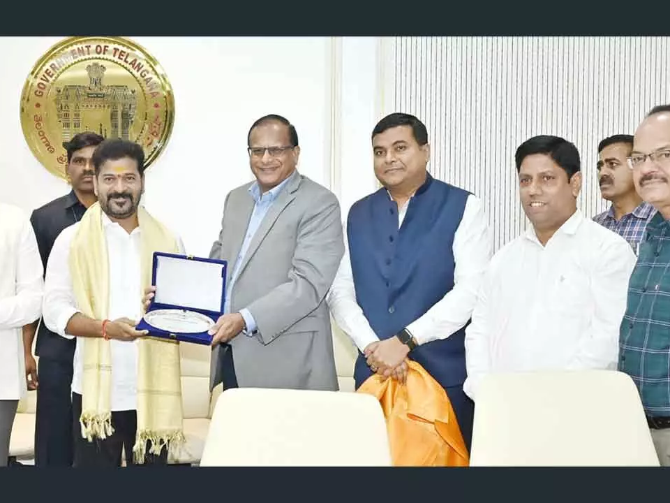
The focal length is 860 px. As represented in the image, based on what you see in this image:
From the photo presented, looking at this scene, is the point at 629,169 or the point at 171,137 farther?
the point at 171,137

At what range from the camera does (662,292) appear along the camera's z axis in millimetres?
2604

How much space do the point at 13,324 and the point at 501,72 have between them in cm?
319

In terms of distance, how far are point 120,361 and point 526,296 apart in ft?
5.04

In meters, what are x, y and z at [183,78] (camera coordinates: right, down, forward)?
(-0.89, -1.02, 5.03)

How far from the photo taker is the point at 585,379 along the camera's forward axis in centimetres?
233

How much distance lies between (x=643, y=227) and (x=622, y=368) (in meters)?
1.21

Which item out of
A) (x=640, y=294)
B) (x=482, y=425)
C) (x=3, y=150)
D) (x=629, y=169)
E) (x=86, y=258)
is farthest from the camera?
(x=3, y=150)

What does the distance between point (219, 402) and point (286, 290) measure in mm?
1167

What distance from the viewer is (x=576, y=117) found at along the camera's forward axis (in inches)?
203

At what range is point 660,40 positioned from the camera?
5167 mm

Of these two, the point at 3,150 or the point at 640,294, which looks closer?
the point at 640,294

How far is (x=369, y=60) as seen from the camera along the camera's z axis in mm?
5054

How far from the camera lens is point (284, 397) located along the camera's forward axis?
2149 millimetres

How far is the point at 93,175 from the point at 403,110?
2.13m

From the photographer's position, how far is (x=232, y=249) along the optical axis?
11.4 feet

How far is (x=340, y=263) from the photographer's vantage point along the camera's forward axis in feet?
11.5

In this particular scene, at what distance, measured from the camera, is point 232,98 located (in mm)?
5051

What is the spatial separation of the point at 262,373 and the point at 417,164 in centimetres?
102

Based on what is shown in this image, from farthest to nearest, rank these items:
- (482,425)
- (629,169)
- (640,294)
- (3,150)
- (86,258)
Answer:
1. (3,150)
2. (629,169)
3. (86,258)
4. (640,294)
5. (482,425)

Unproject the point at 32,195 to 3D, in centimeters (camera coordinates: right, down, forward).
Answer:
(-177, -33, 498)

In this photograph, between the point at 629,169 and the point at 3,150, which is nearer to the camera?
the point at 629,169

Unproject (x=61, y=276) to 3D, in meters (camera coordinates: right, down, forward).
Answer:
(-1.06, 0.10, 3.30)
